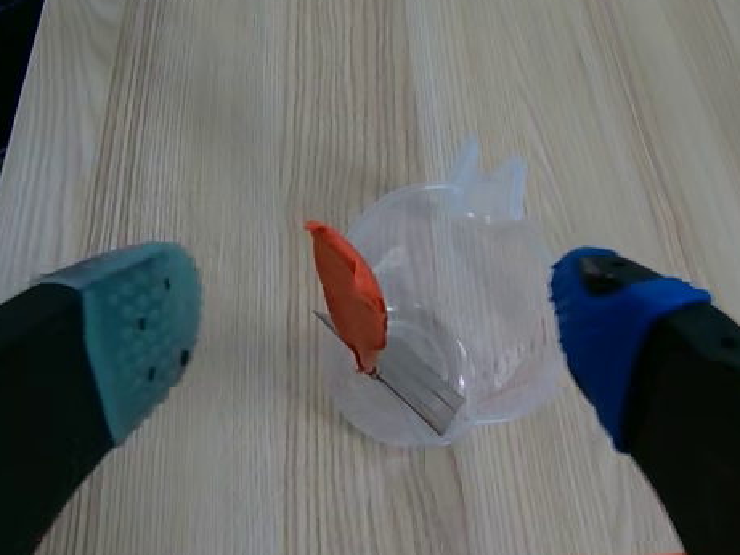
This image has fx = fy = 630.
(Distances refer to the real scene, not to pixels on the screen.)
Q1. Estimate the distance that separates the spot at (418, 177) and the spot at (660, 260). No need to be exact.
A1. About 6 inches.

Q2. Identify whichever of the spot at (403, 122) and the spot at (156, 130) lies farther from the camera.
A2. The spot at (403, 122).

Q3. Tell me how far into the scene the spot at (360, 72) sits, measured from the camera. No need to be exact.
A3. About 15 inches.

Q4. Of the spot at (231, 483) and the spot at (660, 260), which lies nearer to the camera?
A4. The spot at (231, 483).

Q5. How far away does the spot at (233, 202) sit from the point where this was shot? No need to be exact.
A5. About 12 inches.

